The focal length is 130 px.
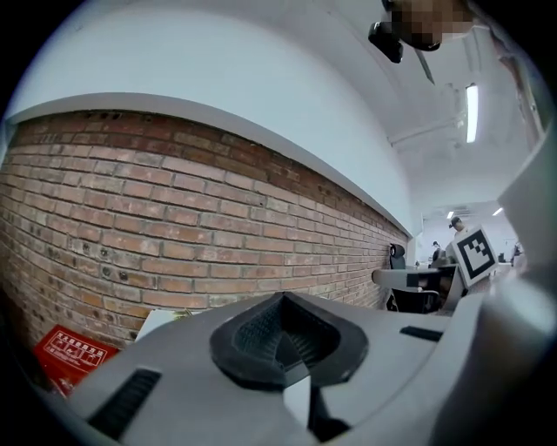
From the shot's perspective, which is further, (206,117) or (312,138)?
(312,138)

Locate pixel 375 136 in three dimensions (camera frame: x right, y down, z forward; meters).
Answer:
(1.073, -0.997, 1.117)

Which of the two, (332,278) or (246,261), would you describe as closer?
(246,261)

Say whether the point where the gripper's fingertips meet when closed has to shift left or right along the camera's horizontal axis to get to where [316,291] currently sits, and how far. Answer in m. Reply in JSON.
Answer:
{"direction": "right", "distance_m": 0.191}

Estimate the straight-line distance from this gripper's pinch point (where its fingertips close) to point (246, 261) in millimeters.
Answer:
409

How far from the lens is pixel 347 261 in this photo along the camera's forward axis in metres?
0.832

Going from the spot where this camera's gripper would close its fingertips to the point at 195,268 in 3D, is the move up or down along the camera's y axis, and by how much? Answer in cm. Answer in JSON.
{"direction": "down", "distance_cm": 9.7}

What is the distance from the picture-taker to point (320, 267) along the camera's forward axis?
2.265 feet

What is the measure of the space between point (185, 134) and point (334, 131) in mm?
753

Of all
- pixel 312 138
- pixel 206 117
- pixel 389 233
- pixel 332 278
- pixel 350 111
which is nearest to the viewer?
pixel 206 117

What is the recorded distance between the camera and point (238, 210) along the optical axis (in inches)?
19.04

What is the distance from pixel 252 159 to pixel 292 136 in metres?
0.193

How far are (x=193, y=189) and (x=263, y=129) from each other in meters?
0.325

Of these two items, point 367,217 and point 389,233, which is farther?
point 389,233

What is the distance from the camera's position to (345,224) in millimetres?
842

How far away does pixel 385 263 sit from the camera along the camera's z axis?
4.231ft

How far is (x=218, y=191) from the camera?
44.5 centimetres

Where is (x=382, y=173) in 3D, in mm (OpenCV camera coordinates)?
(1004, -501, 1050)

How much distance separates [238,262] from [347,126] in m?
1.090

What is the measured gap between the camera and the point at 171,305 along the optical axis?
328 millimetres

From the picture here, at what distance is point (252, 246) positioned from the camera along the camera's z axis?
1.649 feet

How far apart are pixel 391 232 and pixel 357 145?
131.8 centimetres

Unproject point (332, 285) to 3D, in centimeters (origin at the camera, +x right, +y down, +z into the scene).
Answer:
(32.6, 37.7, 74.0)

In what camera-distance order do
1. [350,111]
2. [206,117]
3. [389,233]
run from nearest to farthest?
[206,117] < [350,111] < [389,233]

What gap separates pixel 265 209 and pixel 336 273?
0.601 m

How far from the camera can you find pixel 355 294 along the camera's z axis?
88.8cm

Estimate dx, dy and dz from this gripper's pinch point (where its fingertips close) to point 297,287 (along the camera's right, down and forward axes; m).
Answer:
(0.075, 0.256, 0.490)
